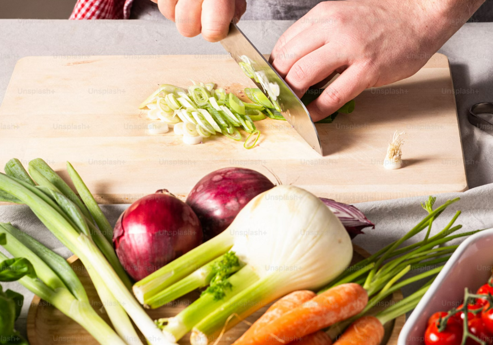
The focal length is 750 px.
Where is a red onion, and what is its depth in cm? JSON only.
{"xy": [155, 233], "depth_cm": 66.3}
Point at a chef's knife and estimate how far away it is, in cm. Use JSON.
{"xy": [273, 77], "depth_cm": 85.2}
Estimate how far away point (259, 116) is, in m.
0.911
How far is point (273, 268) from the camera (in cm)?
64.6
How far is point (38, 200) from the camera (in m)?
0.716
